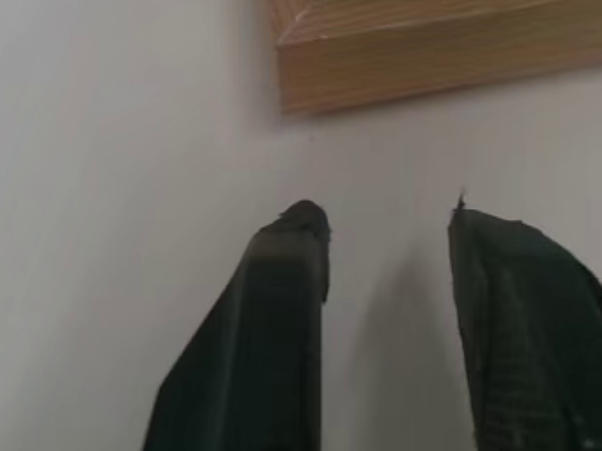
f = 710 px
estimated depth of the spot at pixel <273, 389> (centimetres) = 6.5
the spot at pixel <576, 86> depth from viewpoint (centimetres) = 13.4
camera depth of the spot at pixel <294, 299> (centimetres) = 7.5
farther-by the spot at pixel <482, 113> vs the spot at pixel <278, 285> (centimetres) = 5.6
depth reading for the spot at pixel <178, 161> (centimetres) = 13.6
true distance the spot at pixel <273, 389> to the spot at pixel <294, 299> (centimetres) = 1.2
